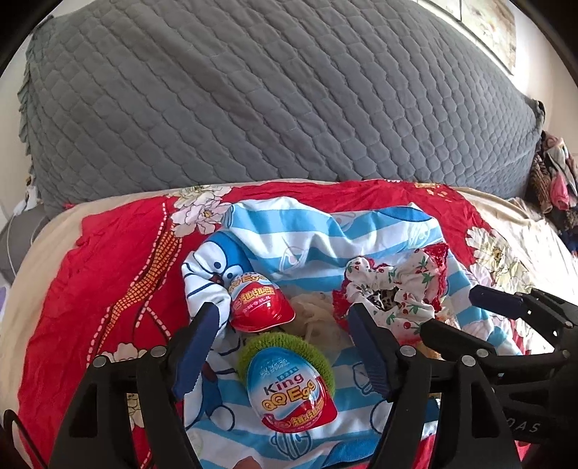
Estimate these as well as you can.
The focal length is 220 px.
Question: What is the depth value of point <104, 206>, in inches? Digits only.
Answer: 13.2

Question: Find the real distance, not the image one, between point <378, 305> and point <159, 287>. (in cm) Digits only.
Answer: 22.9

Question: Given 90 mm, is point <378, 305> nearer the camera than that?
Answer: No.

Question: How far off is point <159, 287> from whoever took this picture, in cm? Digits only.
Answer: 22.2

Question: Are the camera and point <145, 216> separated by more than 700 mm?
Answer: No.

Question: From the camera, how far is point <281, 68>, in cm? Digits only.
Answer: 31.8

